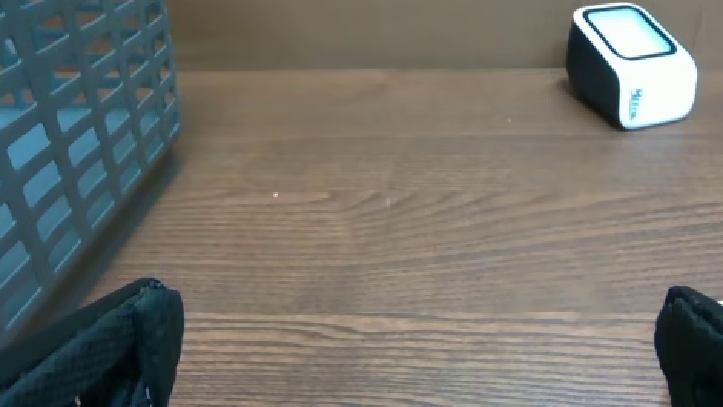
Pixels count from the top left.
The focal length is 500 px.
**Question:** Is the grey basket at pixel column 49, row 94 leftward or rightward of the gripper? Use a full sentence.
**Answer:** Relative to the gripper, the grey basket is on the left.

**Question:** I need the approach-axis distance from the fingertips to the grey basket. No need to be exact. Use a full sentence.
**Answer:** Counting only the direction the gripper points, the grey basket is ahead of the jaw tips by 17 cm.

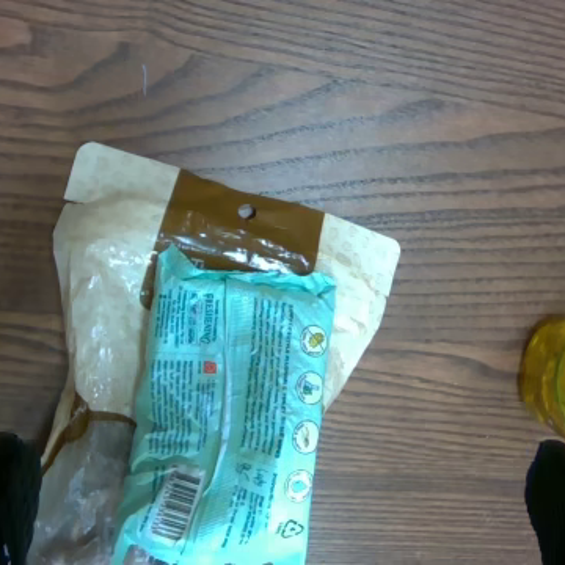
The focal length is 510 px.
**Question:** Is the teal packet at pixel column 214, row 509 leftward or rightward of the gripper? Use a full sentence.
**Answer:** Relative to the gripper, the teal packet is on the left.

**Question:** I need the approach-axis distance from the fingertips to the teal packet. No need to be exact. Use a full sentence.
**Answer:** Counting only the direction the gripper points, the teal packet is ahead of the jaw tips by 7 cm.

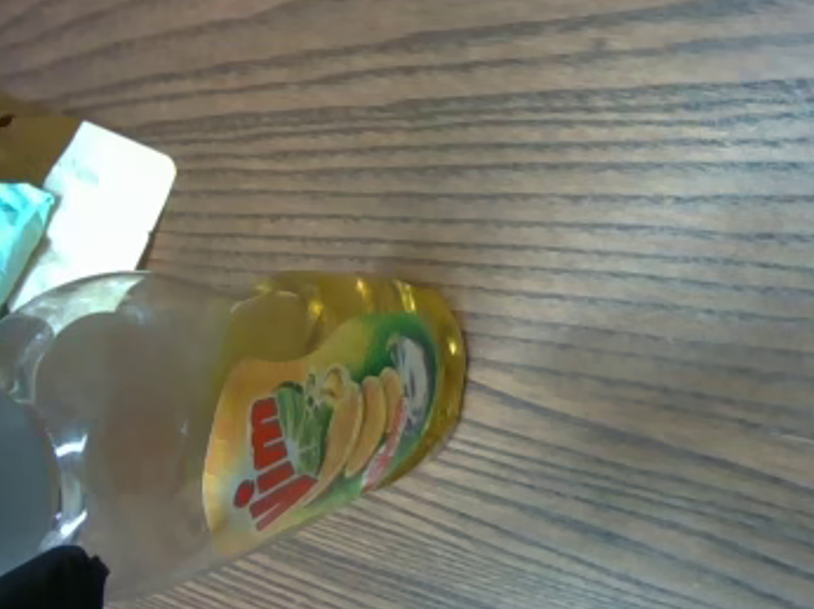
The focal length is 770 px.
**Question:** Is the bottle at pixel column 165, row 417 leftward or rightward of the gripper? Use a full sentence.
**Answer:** Relative to the gripper, the bottle is on the left.

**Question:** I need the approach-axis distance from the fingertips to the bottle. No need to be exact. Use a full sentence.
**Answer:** Counting only the direction the gripper points, the bottle is ahead of the jaw tips by 4 cm.

